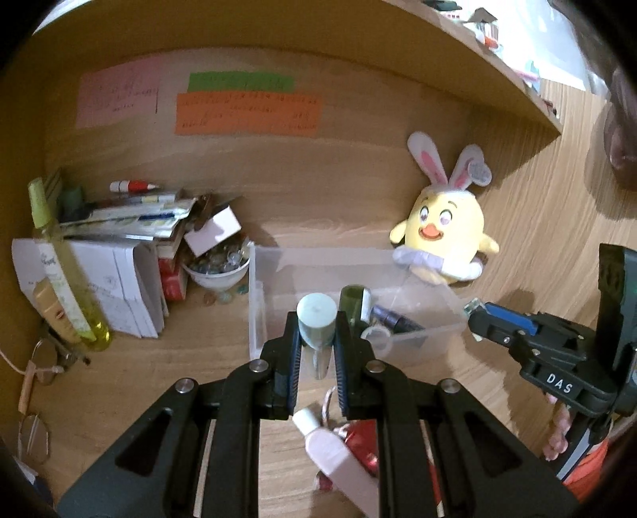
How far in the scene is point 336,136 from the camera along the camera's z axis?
34.8 centimetres

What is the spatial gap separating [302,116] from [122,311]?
35.3cm

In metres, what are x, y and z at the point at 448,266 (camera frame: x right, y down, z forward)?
(0.205, 0.014, 0.345)

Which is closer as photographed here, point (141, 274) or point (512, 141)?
point (141, 274)

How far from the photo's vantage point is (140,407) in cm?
17.0

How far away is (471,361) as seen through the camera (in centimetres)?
28.3

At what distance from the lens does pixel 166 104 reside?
23.7 centimetres

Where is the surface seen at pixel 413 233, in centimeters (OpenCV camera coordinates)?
(17.1, -4.3, 41.4)

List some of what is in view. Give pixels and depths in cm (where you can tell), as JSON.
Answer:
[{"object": "clear plastic bin", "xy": [256, 311]}, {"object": "white-capped pinkish bottle", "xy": [330, 446], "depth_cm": 16.8}, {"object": "table", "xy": [159, 378], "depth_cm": 20.7}, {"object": "tall yellow-green spray bottle", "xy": [59, 262]}]

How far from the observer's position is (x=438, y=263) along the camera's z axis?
0.350 m

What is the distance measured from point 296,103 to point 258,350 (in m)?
0.317

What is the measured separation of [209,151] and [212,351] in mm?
266

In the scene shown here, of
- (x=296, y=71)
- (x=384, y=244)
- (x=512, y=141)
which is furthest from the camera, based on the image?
(x=384, y=244)

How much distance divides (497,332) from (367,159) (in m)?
0.335

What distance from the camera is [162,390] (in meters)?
0.196

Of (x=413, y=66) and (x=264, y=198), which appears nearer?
(x=413, y=66)

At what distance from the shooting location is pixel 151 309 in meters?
0.231

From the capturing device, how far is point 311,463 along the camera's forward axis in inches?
6.60
